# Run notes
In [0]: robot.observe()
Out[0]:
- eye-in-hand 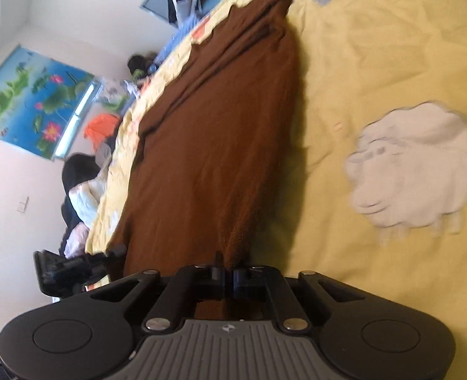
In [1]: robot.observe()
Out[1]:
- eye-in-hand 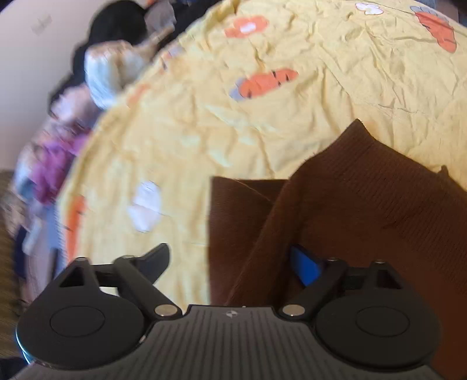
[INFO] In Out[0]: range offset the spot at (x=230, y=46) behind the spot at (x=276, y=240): 15.2 centimetres.
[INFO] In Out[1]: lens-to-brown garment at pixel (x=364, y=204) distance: 15.3 centimetres.
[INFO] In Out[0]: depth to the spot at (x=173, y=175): 26.1 centimetres.
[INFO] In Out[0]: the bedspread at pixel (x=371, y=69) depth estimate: 10.1 centimetres.
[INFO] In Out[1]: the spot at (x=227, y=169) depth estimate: 24.0 centimetres.
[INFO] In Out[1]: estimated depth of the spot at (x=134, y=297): 6.2 centimetres.
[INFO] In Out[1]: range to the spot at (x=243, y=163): 23.4 centimetres.
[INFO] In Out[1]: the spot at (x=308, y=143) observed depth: 21.1 centimetres.
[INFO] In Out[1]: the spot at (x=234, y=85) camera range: 28.3 centimetres.
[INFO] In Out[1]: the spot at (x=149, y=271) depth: 10.2 centimetres.
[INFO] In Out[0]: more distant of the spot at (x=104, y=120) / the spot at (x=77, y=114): The spot at (x=77, y=114).
